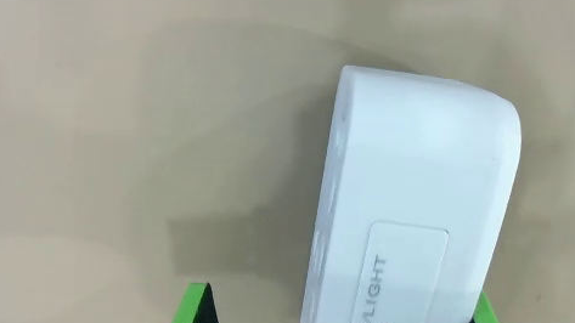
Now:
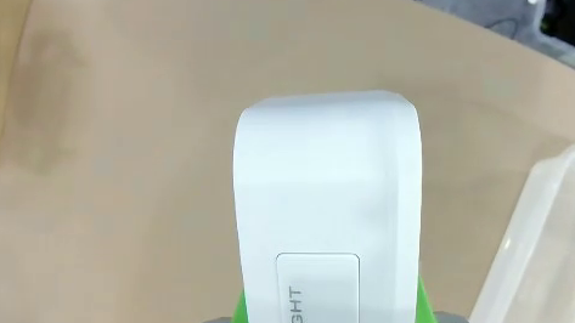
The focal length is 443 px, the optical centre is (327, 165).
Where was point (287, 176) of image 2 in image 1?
moved
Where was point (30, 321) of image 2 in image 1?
out of view
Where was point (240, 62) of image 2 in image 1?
out of view
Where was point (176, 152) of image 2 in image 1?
out of view
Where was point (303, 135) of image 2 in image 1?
moved
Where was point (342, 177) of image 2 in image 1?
moved
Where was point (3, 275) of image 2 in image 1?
out of view
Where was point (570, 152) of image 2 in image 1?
out of view
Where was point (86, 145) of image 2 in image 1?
out of view
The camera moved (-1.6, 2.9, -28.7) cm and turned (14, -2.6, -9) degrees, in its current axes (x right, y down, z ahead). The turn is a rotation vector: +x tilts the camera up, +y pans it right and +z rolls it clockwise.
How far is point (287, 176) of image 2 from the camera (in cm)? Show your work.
Same point in image 1: it moved, so can't triangulate
Estimated depth: about 9.6 cm
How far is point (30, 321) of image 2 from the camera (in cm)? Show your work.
Same point in image 1: out of view, so can't triangulate
Estimated depth: about 47.3 cm
